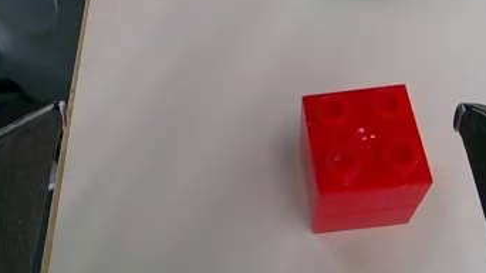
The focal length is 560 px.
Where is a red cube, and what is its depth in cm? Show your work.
Position in the image: (364, 155)
Opposite edges: (306, 164), (425, 151)
Size in pixels = √((425 - 306)² + (164 - 151)²) = 120 px
Actual size ≈ 3.1 cm
Depth = focal length · actual size / size in pixels = 560 · 3.1 / 120 = 14.5 cm
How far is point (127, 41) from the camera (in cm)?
22.3
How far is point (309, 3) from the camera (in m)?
0.23
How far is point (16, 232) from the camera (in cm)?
7.8
